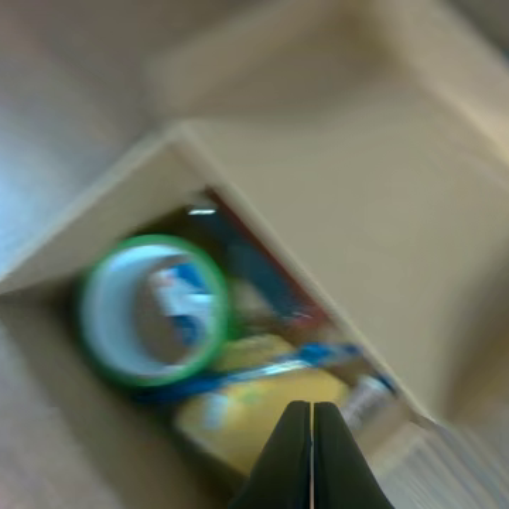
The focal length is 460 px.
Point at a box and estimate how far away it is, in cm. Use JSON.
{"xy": [423, 190], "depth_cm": 23.6}
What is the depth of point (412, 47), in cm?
25.4
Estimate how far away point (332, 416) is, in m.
0.084
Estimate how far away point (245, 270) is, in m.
0.284
